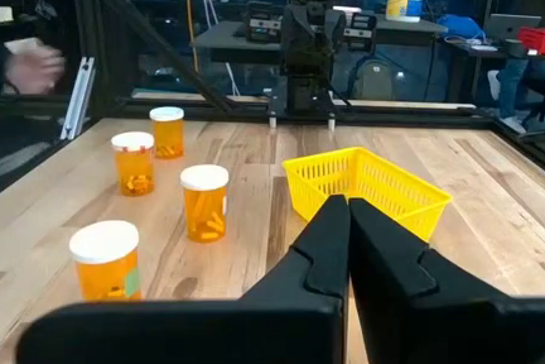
Input: Judging by the camera view, is the white cap at (102, 242) within 20 centimeters of the gripper's fingertips, straight-line? Return a boolean.
Output: False
Input: The white cap at (102, 242) doesn't move. Which way, right or left, does the yellow basket at (350, 172) need to travel in the image to reach it?
Output: Left.
Input: To be placed on the white cap at (102, 242), does the yellow basket at (350, 172) have to go down or up in the frame?
Output: Down.
Input: Does the yellow basket at (350, 172) have to move farther from or closer to the camera to get to the white cap at (102, 242)?
Output: Closer.
